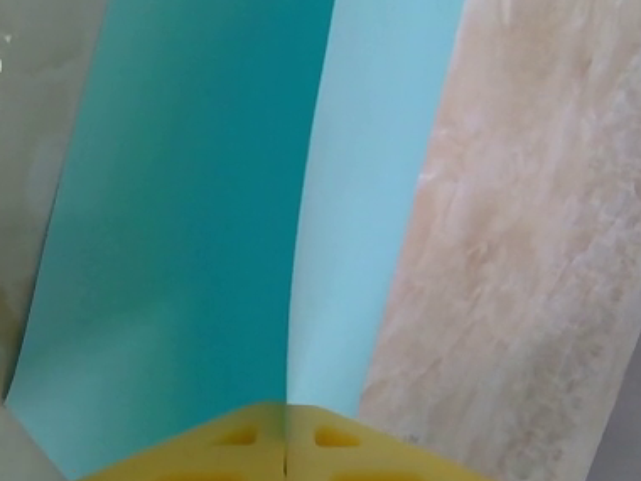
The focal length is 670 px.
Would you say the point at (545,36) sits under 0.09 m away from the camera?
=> No
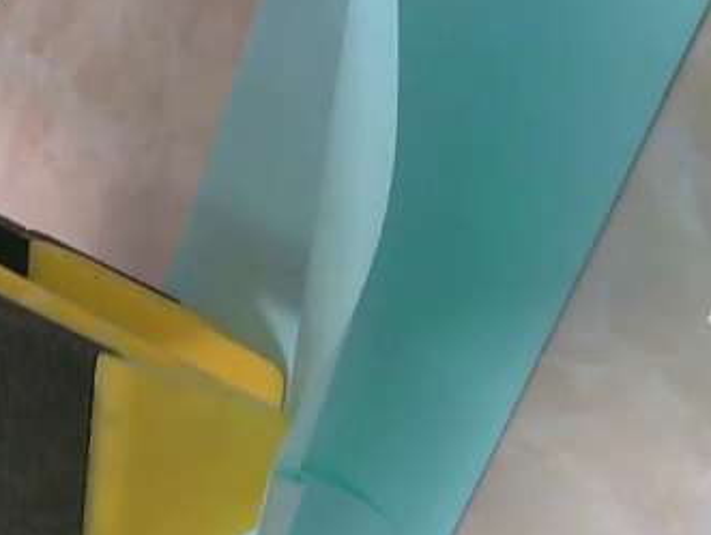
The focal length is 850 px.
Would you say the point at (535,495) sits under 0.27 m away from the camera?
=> Yes
